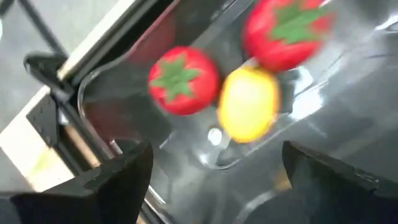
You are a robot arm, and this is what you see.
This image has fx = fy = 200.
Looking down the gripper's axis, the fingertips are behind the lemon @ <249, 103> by 80 mm.
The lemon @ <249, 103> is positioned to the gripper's right.
